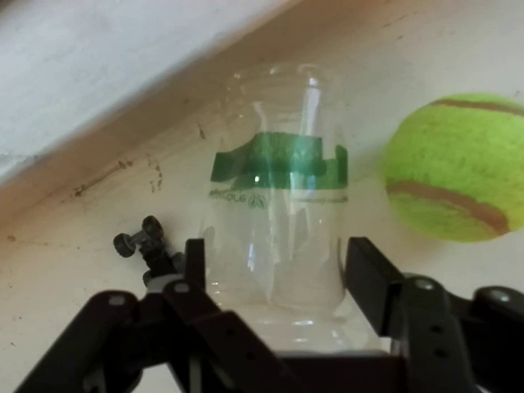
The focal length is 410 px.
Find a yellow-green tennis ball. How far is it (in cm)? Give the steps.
Pixel: (472, 155)
Endpoints: (459, 95), (483, 240)
Apparent span = √((483 − 459)² + (240 − 95)²) = 147 px
Actual span ≈ 5.7 cm
Distance from the camera = focal length × actual span / apparent span = 410 × 5.7 / 147 = 15.9 cm
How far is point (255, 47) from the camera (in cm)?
20.4
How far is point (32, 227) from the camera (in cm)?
23.3
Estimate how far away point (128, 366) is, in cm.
11.5
